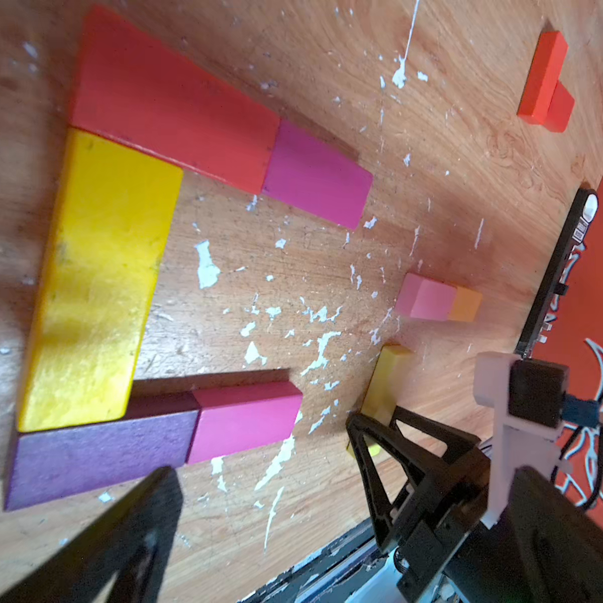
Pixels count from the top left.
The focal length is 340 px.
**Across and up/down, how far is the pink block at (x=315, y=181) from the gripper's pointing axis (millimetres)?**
left 12 millimetres, up 61 millimetres

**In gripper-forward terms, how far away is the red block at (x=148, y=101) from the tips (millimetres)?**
51 millimetres

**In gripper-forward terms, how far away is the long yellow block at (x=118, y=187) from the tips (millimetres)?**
42 millimetres

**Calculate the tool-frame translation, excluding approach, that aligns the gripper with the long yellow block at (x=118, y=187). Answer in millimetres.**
left 68 millimetres, up 68 millimetres

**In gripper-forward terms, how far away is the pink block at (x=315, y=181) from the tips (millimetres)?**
92 millimetres

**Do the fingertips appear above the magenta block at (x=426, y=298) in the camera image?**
no

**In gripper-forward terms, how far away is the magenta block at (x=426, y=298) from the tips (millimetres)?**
161 millimetres

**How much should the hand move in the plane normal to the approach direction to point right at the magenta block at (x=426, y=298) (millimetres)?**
right 62 millimetres, down 30 millimetres

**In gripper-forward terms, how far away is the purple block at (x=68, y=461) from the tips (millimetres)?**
18 millimetres

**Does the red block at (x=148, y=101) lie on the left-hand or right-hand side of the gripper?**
left

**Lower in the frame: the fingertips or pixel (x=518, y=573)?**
pixel (x=518, y=573)

